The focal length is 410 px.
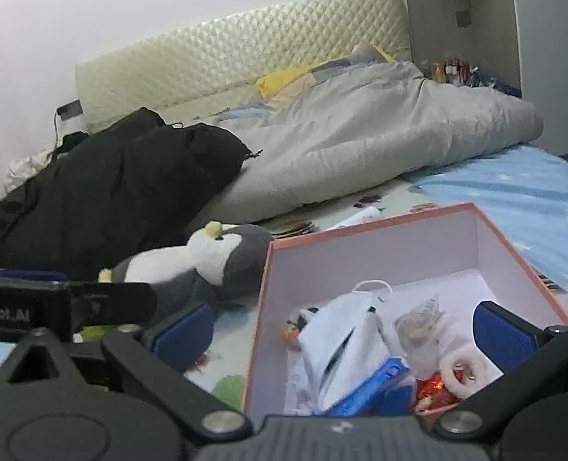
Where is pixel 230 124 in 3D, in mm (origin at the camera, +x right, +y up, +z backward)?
(-199, 375, -1422)

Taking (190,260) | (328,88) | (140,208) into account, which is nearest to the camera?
(190,260)

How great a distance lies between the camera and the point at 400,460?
0.05 metres

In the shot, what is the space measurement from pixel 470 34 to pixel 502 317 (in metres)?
2.33

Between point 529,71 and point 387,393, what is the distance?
6.171ft

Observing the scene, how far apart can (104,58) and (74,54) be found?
0.780 ft

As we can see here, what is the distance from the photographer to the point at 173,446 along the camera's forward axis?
5.2 centimetres

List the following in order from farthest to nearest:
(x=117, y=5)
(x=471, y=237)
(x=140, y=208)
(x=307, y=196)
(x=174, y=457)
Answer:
1. (x=117, y=5)
2. (x=307, y=196)
3. (x=140, y=208)
4. (x=471, y=237)
5. (x=174, y=457)

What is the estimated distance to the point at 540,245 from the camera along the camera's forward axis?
0.57 metres

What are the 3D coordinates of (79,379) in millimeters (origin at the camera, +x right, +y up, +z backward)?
(-40, -29, -68)

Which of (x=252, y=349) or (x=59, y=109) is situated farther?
(x=59, y=109)

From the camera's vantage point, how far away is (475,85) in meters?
1.80

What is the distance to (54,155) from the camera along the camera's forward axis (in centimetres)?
187.2

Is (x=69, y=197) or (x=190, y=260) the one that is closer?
(x=190, y=260)

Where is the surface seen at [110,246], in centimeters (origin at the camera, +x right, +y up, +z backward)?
(-34.8, -3.4, -76.1)

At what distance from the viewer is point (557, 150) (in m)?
1.81

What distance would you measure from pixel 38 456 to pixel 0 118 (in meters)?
2.46

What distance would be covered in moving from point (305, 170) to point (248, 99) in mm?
1243

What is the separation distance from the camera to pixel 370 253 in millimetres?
586

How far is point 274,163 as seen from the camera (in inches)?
34.54

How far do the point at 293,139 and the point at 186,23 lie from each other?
1338mm

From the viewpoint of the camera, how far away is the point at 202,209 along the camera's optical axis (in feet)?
2.65

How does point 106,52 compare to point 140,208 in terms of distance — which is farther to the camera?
point 106,52
